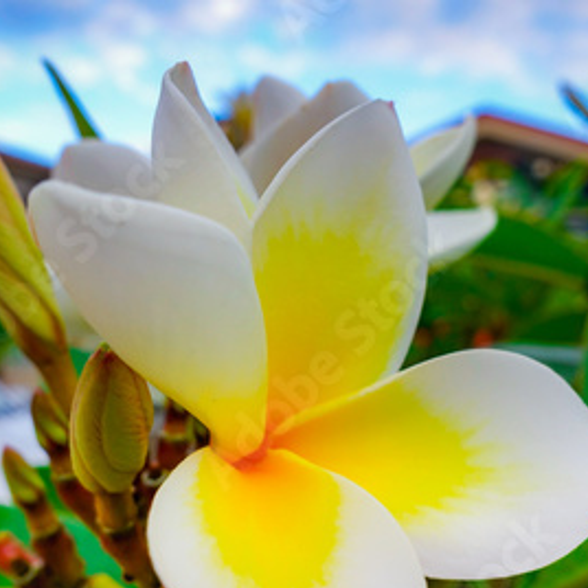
So how far away from us is the overlapping petal at <472, 461> in this picture? Report lengths in inches.
approximately 6.3 inches
